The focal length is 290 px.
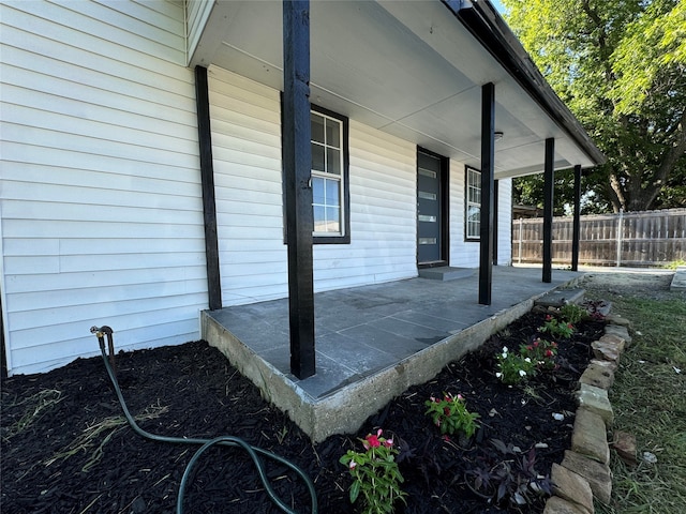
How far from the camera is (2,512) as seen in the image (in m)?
1.04

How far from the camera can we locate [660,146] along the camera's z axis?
35.9 ft

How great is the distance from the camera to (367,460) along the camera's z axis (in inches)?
40.6

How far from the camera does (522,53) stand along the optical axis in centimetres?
254

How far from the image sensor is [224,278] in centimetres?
284

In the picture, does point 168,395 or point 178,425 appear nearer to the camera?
point 178,425

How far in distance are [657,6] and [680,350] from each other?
473 inches

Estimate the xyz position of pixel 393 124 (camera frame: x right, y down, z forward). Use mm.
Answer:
(723, -1881, 4082)

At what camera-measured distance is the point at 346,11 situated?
2.06 meters

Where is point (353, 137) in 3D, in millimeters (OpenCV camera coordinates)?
(140, -1645, 3955)

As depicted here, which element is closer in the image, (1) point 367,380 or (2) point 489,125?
(1) point 367,380

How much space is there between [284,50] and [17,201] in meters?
2.07

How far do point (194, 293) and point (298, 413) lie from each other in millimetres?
1816

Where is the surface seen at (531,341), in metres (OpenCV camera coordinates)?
(1.62, 0.72, 2.47)

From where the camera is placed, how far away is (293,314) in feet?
4.62

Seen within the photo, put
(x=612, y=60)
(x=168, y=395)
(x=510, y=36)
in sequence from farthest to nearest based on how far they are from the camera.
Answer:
1. (x=612, y=60)
2. (x=510, y=36)
3. (x=168, y=395)

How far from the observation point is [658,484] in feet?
3.89

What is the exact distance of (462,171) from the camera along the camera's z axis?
6.17 m

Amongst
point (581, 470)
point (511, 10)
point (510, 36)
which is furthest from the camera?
point (511, 10)

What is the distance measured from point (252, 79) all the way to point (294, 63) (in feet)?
6.40

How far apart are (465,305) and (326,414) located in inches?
82.4

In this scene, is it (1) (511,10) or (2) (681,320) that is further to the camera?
(1) (511,10)

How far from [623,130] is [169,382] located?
15.4 metres
